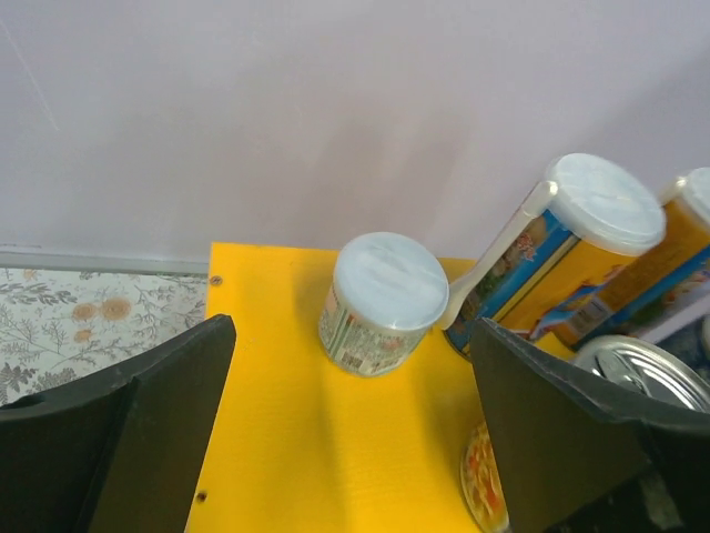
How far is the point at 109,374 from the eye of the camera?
9.3 centimetres

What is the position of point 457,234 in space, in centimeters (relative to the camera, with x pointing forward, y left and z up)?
(74.4, -17.2, 6.4)

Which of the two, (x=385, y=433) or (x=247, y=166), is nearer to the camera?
(x=385, y=433)

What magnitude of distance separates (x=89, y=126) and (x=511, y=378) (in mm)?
559

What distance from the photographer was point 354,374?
10.96 inches

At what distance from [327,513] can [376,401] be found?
0.07m

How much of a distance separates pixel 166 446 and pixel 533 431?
8.4 cm

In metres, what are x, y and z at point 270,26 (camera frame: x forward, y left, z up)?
(0.434, 0.089, 0.249)

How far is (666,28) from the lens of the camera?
49.5 centimetres

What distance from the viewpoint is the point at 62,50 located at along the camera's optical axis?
42.7 cm

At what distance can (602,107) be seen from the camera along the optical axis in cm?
57.0

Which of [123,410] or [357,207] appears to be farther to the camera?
[357,207]

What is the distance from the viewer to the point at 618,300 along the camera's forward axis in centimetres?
29.7

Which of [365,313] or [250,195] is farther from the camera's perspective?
[250,195]

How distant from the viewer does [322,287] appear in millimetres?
316

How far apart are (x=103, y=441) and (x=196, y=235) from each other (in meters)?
0.63

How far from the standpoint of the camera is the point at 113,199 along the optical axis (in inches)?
23.10

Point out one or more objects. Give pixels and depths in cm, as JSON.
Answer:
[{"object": "small can", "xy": [383, 303], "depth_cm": 23.3}]
